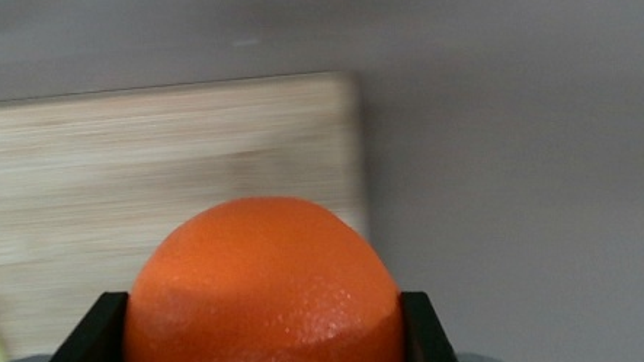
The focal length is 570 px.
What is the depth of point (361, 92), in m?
0.296
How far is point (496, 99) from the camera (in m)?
0.298
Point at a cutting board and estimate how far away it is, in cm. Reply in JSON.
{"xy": [64, 188], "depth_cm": 29.9}
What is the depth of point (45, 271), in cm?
31.6
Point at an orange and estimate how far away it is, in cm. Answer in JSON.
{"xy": [263, 322], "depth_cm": 12.7}
